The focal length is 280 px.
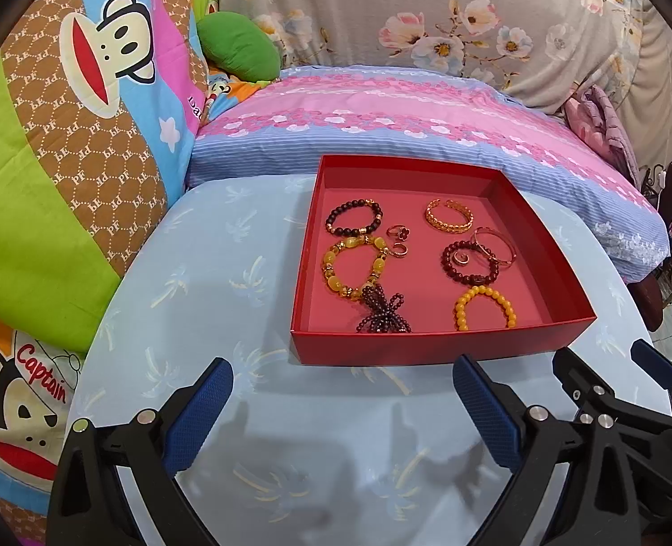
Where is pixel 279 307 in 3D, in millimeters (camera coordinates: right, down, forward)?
(-48, 29, 226)

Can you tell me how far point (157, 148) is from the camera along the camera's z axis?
11.57 inches

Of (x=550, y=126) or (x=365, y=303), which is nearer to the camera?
(x=365, y=303)

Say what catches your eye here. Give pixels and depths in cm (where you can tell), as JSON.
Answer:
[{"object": "gold cuff", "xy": [449, 216], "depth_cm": 30.6}, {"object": "yellow bead bracelet", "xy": [486, 307]}, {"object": "dark red bead bracelet", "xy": [470, 264]}, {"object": "dark bead tassel", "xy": [383, 313], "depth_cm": 20.7}, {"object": "shallow red box", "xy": [439, 347], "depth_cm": 16.4}, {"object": "big amber bead bracelet", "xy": [356, 268]}]

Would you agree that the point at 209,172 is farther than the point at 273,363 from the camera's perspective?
Yes

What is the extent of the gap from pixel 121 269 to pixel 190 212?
0.398ft

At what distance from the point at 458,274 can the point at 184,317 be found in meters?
0.25

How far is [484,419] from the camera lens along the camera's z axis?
7.1 cm

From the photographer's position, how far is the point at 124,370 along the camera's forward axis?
0.18 meters

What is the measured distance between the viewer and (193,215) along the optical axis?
0.32 meters

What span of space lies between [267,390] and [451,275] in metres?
0.19

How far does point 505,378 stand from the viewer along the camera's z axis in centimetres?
17.4

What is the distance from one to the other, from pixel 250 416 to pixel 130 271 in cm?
22.6

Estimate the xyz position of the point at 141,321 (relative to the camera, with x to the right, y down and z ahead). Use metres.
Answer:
(-0.186, 0.046, 0.212)

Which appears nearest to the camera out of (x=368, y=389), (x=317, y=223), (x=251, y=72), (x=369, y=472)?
(x=369, y=472)

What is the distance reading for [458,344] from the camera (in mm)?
160

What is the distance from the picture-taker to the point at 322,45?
2.677 feet

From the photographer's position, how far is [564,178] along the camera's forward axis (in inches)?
14.43
